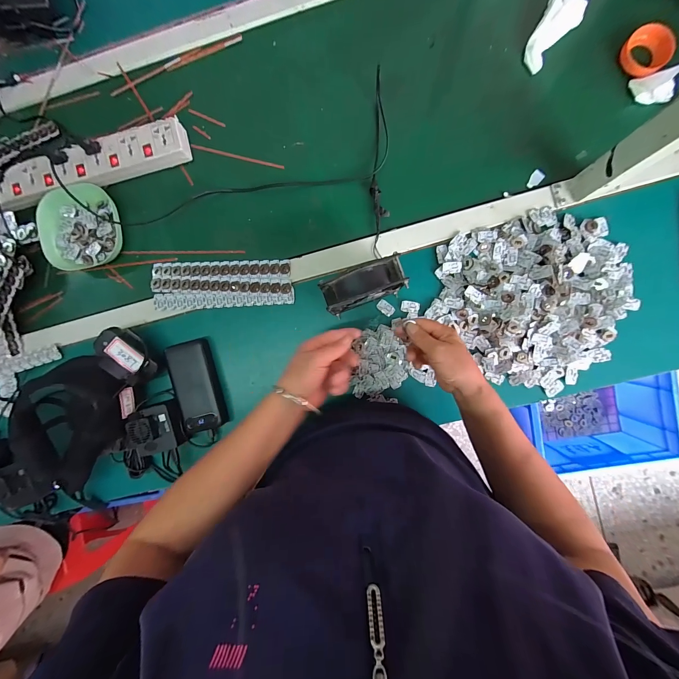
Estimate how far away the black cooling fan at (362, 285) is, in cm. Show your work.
Edges: (324, 300), (402, 269)
Actual size ≈ 13.1 cm
Size in pixels = √((402 - 324)² + (300 - 269)²) = 84 px
Focal length ≈ 290 px
Depth = focal length × actual size / size in pixels = 290 × 13.1 / 84 = 45.2 cm
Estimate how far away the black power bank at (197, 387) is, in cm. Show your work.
Edges: (185, 342), (209, 430)
Actual size ≈ 16.3 cm
Size in pixels = √((209 - 185)² + (430 - 342)²) = 91 px
Depth = focal length × actual size / size in pixels = 290 × 16.3 / 91 = 51.9 cm
